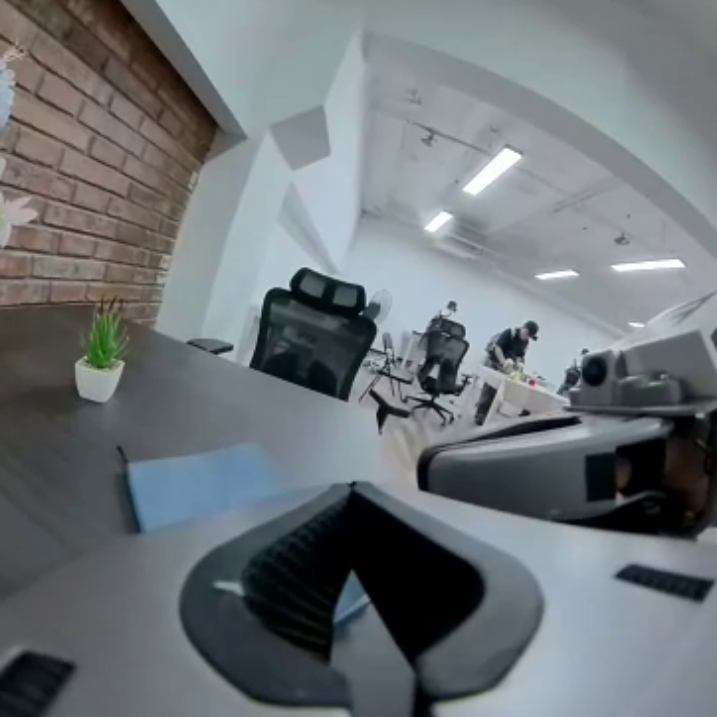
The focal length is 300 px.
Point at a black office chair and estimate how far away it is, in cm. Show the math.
Position in the image: (309, 333)
Edge pixels: (259, 312), (368, 348)
Size in the image = √((368 - 259)² + (348 - 312)²) = 115 px
Real size ≈ 49.7 cm
Distance from the camera = focal length · real size / size in the image = 300 · 49.7 / 115 = 129.7 cm
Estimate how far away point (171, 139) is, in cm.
72.1
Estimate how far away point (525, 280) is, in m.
4.513
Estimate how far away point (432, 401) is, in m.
3.454
